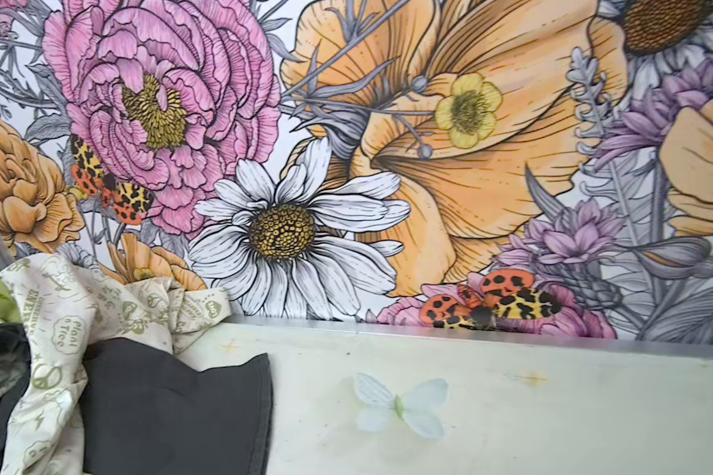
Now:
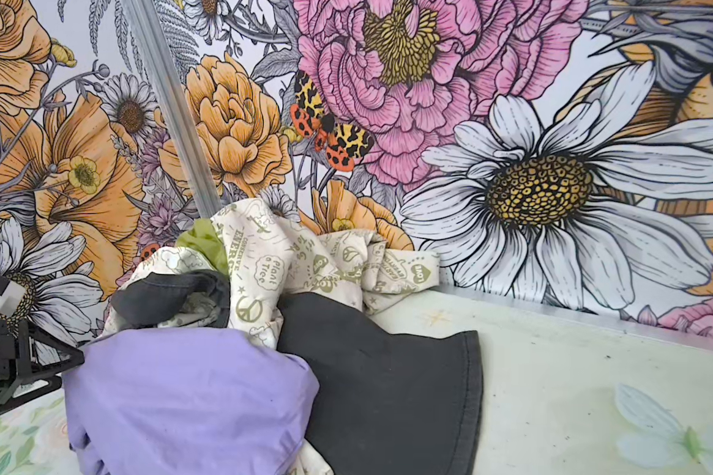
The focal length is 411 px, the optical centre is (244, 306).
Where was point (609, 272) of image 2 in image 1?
[341, 288]
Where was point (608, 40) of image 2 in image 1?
[298, 121]
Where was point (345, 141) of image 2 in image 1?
[128, 198]
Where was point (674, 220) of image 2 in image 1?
[366, 246]
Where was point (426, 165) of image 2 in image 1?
[200, 216]
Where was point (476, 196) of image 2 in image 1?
[242, 239]
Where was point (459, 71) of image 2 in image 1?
[207, 140]
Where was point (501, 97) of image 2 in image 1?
[241, 160]
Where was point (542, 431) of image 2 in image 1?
[309, 425]
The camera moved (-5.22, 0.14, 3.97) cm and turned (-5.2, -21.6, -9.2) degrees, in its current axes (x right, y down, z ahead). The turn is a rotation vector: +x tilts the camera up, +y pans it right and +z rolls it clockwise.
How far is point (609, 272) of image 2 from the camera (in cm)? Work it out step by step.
Same point in image 1: (341, 288)
Lens distortion: small
With the camera's turn undone = (341, 288) rotated by (5.2, 21.6, 9.2) degrees = (537, 276)
Disparity in x = 537 - 609 = -72 px
Pixels from centre = 537 - 244 = 293 px
Depth = (focal length * move right - pixels from centre * move ahead) / disparity = (411 * (-5.22) - 293 * 3.97) / (-72) = (-2145.42 - 1163.21) / (-72) = -3308.63 / (-72) = 46.0 cm
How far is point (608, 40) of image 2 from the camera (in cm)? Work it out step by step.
Same point in image 1: (298, 121)
Lens distortion: small, but non-square pixels can throw off triangulation
Depth ~ 36.2 cm
